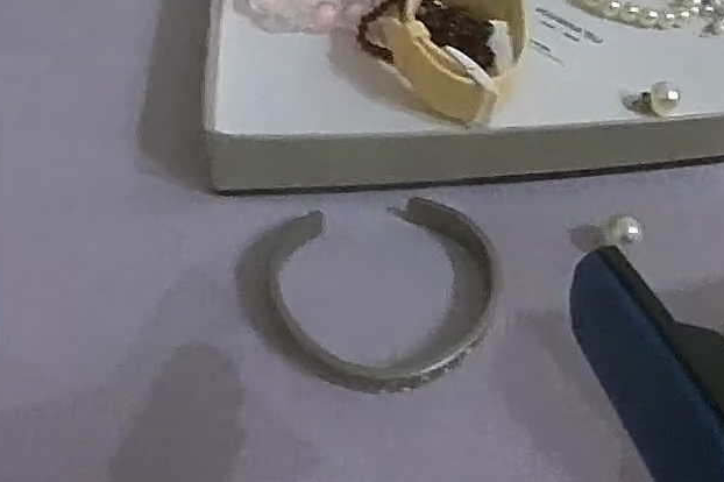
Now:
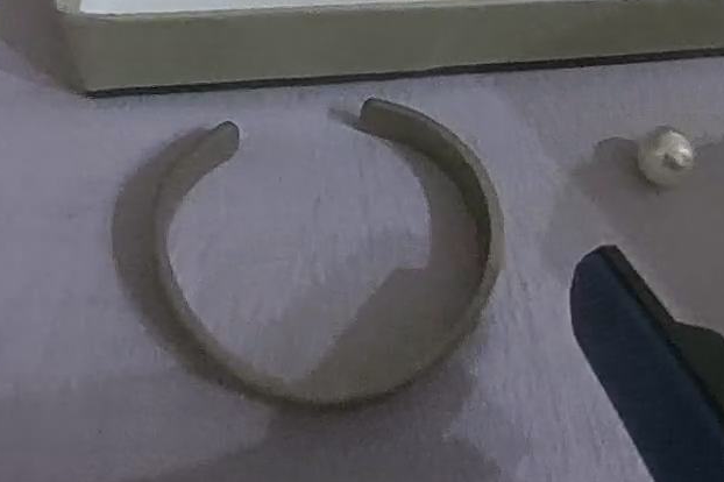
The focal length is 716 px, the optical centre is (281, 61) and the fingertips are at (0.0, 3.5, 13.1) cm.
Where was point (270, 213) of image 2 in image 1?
[343, 276]
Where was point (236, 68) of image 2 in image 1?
[322, 176]
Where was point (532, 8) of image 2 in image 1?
[531, 134]
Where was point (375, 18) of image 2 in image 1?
[418, 141]
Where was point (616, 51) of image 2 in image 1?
[594, 165]
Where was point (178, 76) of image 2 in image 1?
[282, 181]
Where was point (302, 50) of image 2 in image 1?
[367, 164]
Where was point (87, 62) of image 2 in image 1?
[219, 169]
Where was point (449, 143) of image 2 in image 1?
[469, 228]
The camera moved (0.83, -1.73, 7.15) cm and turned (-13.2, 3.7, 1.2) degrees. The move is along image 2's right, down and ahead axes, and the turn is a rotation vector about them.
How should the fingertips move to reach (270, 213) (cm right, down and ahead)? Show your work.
Same point in image 1: (343, 276)
Lens distortion: small
With the camera's turn undone = (343, 276) rotated by (13.2, -3.7, -1.2) degrees = (297, 104)
Parallax in y = 104 - 213 = -109 px
Pixels from centre = 104 - 61 = 43 px
Depth = (focal length * move down - pixels from centre * move ahead) / parallax = (716 * (-1.73) - 43 * 7.15) / (-109) = (-1238.68 - 307.45) / (-109) = -1546.13 / (-109) = 14.2 cm
Right of the camera = (x - centre x) * depth / focal length = (270 - 281) * 14.2 / 716 = -0.2 cm
Down from the camera = (y - centre y) * depth / focal length = (213 - 61) * 14.2 / 716 = 3.0 cm
From the fingertips = (right, down, depth) - fingertips = (-0.2, 3.0, 14.2) - (0.0, 3.5, 13.1) = (-0.2, -0.5, 1.1) cm
Between the fingers? maybe
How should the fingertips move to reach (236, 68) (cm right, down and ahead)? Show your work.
Same point in image 1: (322, 176)
Lens distortion: small
With the camera's turn undone = (322, 176) rotated by (13.2, -3.7, -1.2) degrees = (276, 9)
Parallax in y = 9 - 68 = -59 px
Pixels from centre = 9 - 61 = -52 px
Depth = (focal length * move down - pixels from centre * move ahead) / parallax = (716 * (-1.73) - (-52) * 7.15) / (-59) = (-1238.68 - (-371.8)) / (-59) = -866.88 / (-59) = 14.7 cm
Right of the camera = (x - centre x) * depth / focal length = (236 - 281) * 14.7 / 716 = -0.9 cm
Down from the camera = (y - centre y) * depth / focal length = (68 - 61) * 14.7 / 716 = 0.1 cm
From the fingertips = (right, down, depth) - fingertips = (-0.9, 0.1, 14.7) - (0.0, 3.5, 13.1) = (-0.9, -3.4, 1.6) cm
Between the fingers? no
